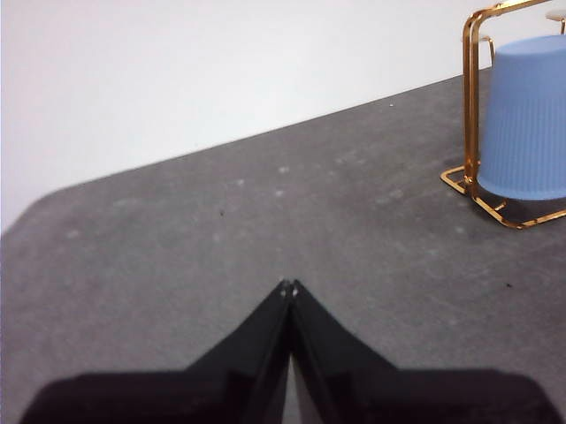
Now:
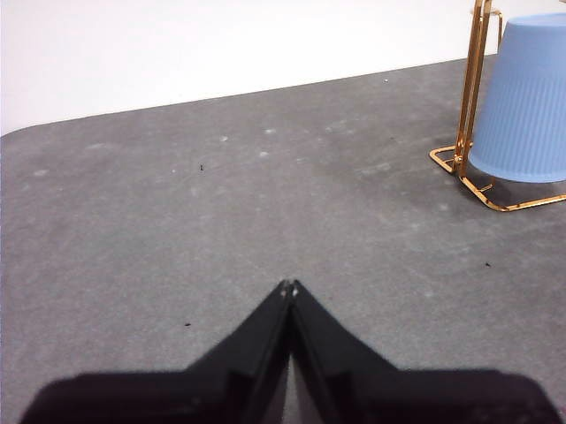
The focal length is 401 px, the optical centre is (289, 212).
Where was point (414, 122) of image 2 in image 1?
[422, 145]
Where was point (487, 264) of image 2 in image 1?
[508, 285]
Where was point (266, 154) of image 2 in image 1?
[282, 193]
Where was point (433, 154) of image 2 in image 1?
[444, 176]
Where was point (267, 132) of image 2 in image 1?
[281, 170]
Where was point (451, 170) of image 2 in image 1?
[463, 190]
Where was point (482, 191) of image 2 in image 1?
[496, 209]
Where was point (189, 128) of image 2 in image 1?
[207, 175]
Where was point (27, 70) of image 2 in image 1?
[54, 138]
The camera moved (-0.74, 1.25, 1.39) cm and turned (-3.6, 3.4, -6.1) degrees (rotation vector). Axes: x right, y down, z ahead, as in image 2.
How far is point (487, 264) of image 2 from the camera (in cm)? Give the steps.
Match in image 1: (508, 285)
Lens distortion: small
Corrected for the turn = (508, 285) rotated by (3.6, -3.4, 6.1) degrees = (469, 278)
Disparity in x = 469 - 487 = -18 px
Pixels from centre = 469 - 289 = 180 px
Depth = (focal length · move right - pixels from centre · move ahead) / disparity = (401 · (-0.74) - 180 · 1.39) / (-18) = (-296.74 - 250.2) / (-18) = -546.94 / (-18) = 30.4 cm
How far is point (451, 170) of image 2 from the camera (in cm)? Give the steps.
Match in image 1: (463, 190)
Lens distortion: small
Corrected for the turn = (463, 190) rotated by (3.6, -3.4, 6.1) degrees = (439, 183)
Disparity in y = 183 - 170 = 13 px
Pixels from centre = 183 - 212 = -29 px
Depth = (focal length · move down - pixels from centre · move ahead) / disparity = (401 · 1.25 - (-29) · 1.39) / 13 = (501.25 - (-40.31)) / 13 = 541.56 / 13 = 41.7 cm
